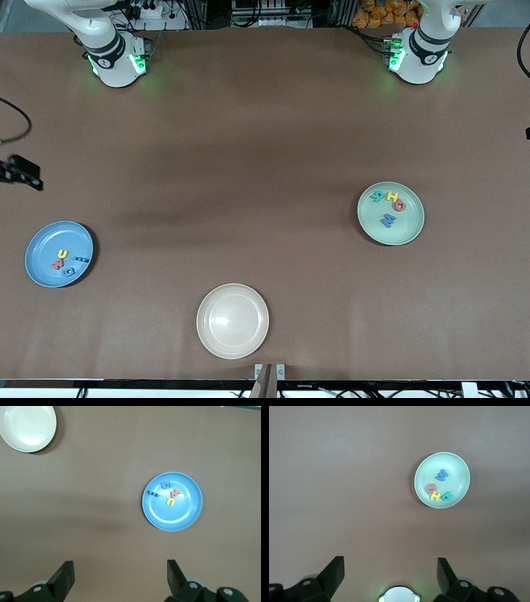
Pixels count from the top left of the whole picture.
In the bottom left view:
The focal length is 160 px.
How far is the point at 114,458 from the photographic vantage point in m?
0.54

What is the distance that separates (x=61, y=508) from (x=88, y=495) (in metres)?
0.11

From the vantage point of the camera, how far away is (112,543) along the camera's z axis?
565 millimetres

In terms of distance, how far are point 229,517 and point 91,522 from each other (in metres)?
0.48

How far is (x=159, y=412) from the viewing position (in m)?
0.52

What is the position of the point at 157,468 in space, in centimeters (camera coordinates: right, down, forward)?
(9.1, -12.4, 53.7)

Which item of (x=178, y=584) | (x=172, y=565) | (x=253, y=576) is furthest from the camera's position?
(x=253, y=576)

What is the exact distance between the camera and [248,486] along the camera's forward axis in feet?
1.73

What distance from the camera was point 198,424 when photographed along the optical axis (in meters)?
0.52

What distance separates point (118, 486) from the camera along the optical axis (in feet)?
1.80

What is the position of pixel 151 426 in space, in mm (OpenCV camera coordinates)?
(67, -263, 526)

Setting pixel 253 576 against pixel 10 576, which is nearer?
pixel 253 576

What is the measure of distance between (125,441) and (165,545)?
384mm

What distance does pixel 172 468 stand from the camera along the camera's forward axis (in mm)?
535

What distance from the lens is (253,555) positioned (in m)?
0.55

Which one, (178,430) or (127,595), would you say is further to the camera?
(127,595)

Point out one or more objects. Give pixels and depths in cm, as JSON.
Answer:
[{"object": "light blue plate", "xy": [179, 518], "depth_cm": 54.2}, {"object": "cream plate", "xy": [28, 426], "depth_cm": 53.7}]

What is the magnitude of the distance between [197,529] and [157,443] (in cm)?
32.5
